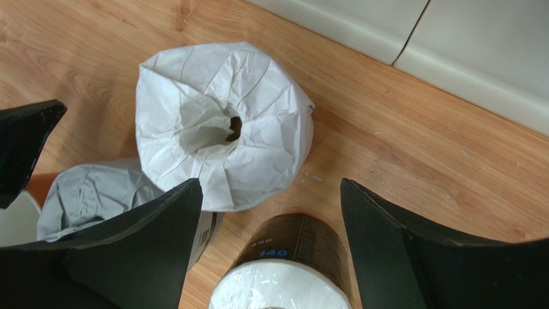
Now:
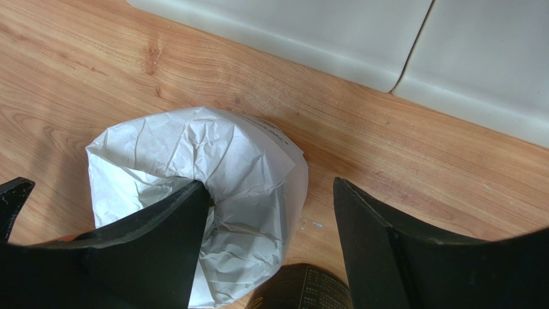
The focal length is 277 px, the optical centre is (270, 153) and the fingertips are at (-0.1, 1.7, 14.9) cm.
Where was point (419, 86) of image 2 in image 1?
[418, 58]
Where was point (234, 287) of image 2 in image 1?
[252, 194]
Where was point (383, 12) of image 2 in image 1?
out of view
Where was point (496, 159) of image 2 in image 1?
[474, 130]
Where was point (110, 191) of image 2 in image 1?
[154, 104]
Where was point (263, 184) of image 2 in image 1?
[288, 108]
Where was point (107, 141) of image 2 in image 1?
[157, 62]
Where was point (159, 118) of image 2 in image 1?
[206, 47]
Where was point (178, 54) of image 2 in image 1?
[208, 15]
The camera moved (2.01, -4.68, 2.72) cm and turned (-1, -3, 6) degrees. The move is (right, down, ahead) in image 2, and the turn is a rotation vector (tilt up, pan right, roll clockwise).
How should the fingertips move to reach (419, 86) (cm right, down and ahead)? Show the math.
In image 1: (418, 58)
Lens distortion: small
Without the rotation = (418, 58) rotated by (1, 3, -6) degrees = (427, 33)
Parallax in y = 33 - 86 = -53 px
Pixels from centre = 33 - 153 = -120 px
Depth = (focal length * move down - pixels from centre * move ahead) / parallax = (277 * (-4.68) - (-120) * 2.72) / (-53) = (-1296.36 - (-326.4)) / (-53) = -969.96 / (-53) = 18.3 cm
Right of the camera = (x - centre x) * depth / focal length = (419 - 270) * 18.3 / 277 = 9.8 cm
Down from the camera = (y - centre y) * depth / focal length = (86 - 153) * 18.3 / 277 = -4.4 cm
Offset = (right, down, depth) - fingertips = (9.8, -4.4, 18.3) - (-0.1, 1.7, 14.9) = (9.9, -6.1, 3.4) cm
Is that point where the fingertips would close? no
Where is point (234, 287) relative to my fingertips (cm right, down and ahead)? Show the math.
In image 1: (252, 194)
Lens distortion: small
Without the rotation = (252, 194) rotated by (1, 3, -6) degrees = (271, 190)
Parallax in y = 190 - 287 = -97 px
Pixels from centre = 190 - 153 = 37 px
Depth = (focal length * move down - pixels from centre * move ahead) / parallax = (277 * (-4.68) - 37 * 2.72) / (-97) = (-1296.36 - 100.64) / (-97) = -1397 / (-97) = 14.4 cm
Right of the camera = (x - centre x) * depth / focal length = (234 - 270) * 14.4 / 277 = -1.9 cm
Down from the camera = (y - centre y) * depth / focal length = (287 - 153) * 14.4 / 277 = 7.0 cm
Offset = (right, down, depth) - fingertips = (-1.9, 7.0, 14.4) - (-0.1, 1.7, 14.9) = (-1.8, 5.3, -0.5) cm
Is that point where the fingertips would close? no
